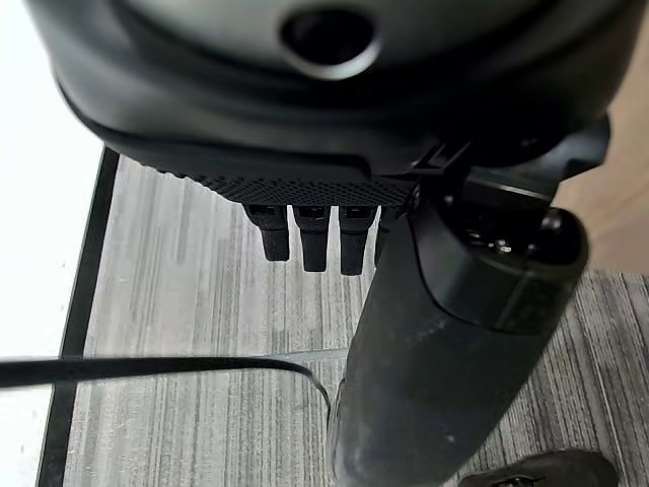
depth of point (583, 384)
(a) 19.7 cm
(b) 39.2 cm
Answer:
b
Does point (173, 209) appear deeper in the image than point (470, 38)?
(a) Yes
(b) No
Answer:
a
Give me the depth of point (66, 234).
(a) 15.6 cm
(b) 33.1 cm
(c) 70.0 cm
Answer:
c
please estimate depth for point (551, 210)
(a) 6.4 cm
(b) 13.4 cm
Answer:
a
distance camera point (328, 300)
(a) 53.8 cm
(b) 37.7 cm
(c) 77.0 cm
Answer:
a
